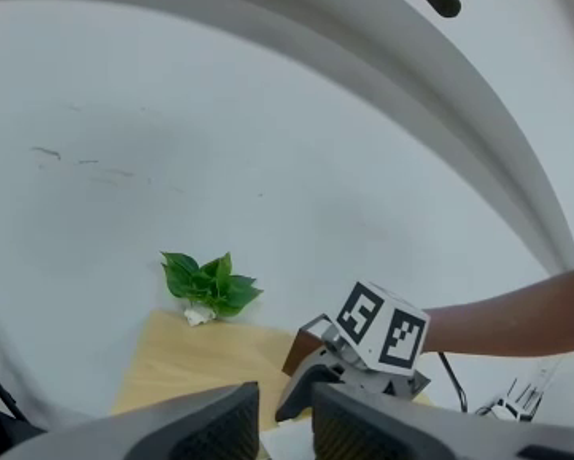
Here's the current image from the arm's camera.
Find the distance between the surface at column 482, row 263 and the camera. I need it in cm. 78.3 cm
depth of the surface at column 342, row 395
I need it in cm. 8.5 cm
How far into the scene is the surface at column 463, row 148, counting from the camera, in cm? 67.1 cm
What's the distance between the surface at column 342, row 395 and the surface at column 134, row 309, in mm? 543 mm
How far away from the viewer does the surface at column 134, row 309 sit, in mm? 469 mm
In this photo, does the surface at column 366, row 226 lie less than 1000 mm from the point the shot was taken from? yes
